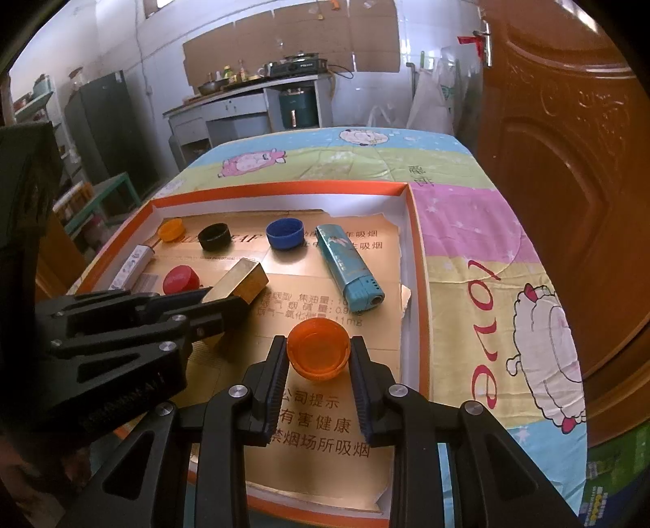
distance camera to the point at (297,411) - 4.5 inches.
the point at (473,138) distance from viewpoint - 40.3 inches.
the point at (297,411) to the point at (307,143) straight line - 15.9 inches.
